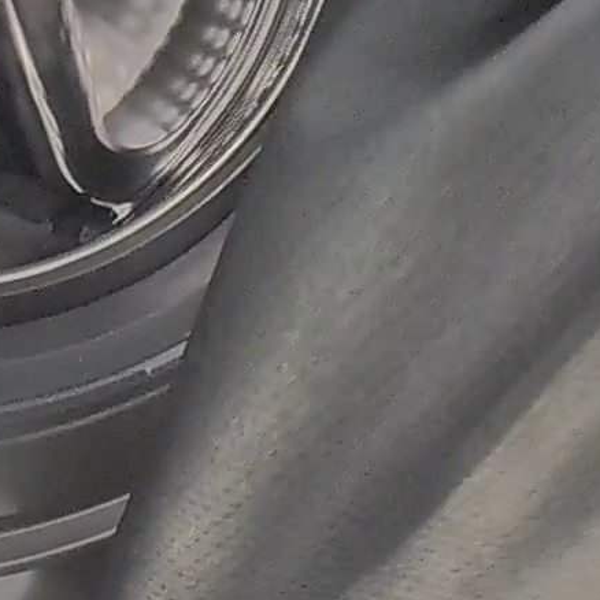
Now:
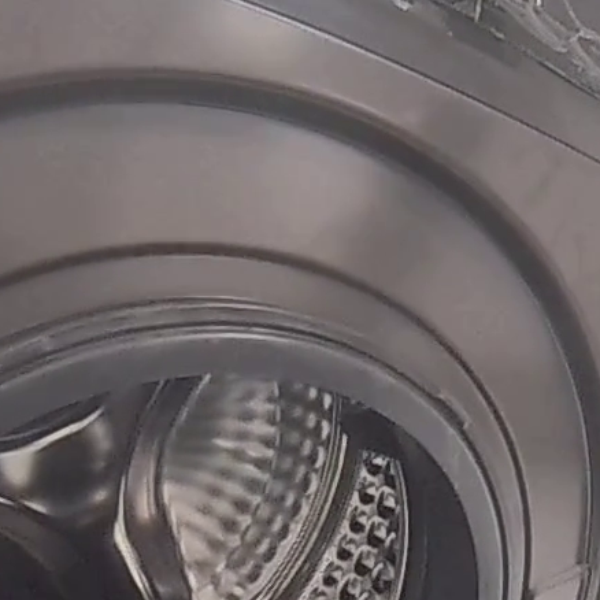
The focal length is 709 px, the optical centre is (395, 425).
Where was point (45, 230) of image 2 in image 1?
out of view
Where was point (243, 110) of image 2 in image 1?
out of view
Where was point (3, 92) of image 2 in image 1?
out of view
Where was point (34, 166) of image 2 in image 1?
out of view
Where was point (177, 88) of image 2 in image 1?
out of view
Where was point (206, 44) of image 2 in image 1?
out of view
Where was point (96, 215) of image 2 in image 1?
out of view
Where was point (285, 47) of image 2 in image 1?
out of view
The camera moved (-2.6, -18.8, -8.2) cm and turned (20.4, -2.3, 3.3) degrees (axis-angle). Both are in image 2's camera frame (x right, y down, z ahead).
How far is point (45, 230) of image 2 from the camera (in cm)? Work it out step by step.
In image 1: out of view, so can't triangulate
Depth by eye: about 18.5 cm
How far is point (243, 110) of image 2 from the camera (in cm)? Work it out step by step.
In image 1: out of view, so can't triangulate
Depth by eye: about 20.3 cm
